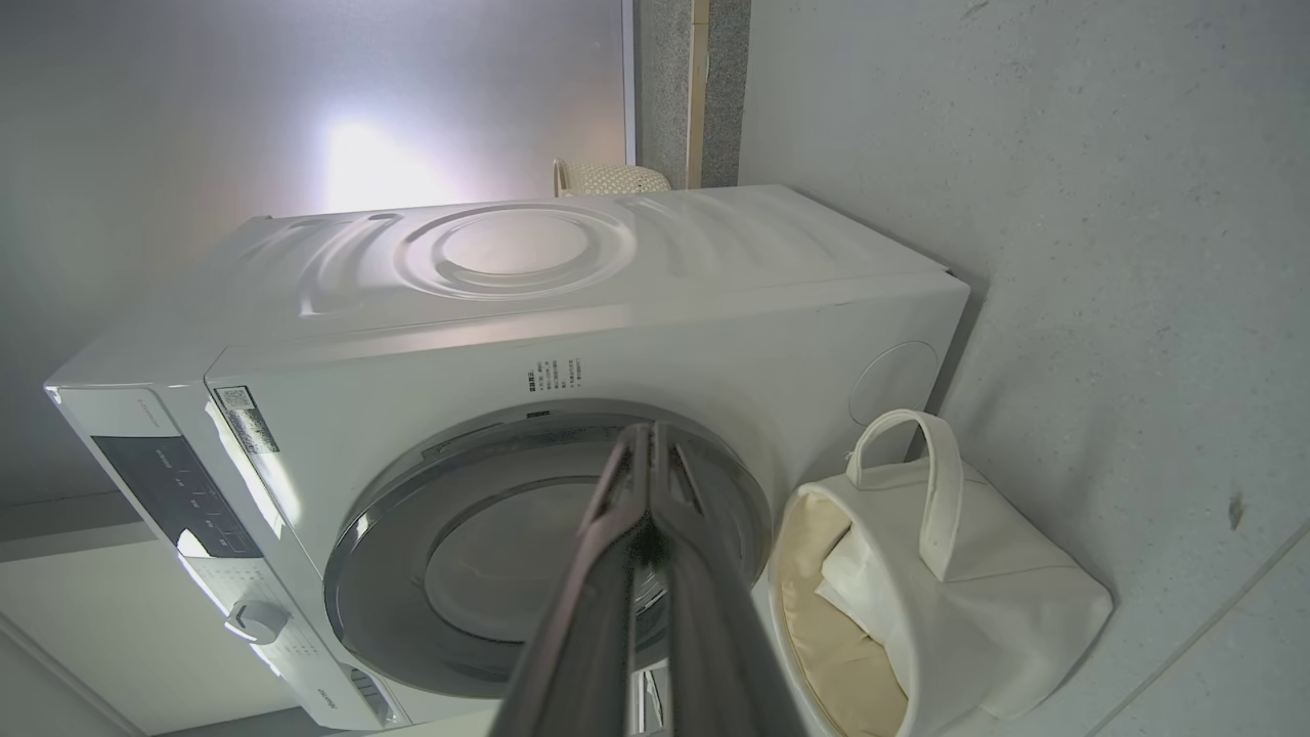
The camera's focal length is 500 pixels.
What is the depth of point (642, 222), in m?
0.609
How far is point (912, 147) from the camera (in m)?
0.541
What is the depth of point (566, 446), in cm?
43.4
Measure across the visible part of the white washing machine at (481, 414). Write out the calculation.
Real size ~ 81.0 cm
Edges: (224, 612), (778, 187)
Size in the image = sqrt((778 - 224)**2 + (612 - 187)**2) = 698 px
